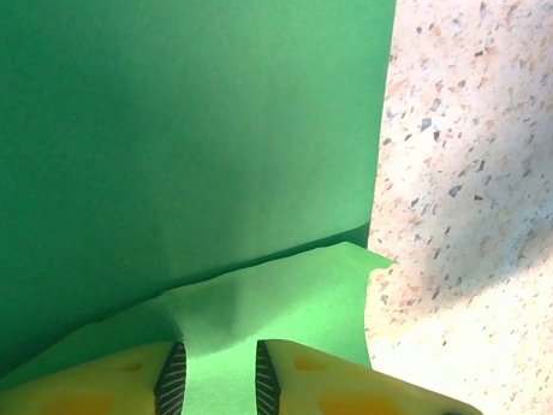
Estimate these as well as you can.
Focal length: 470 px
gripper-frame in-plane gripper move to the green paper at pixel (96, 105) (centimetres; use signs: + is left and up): +2, +5
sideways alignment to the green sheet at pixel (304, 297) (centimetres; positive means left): -2
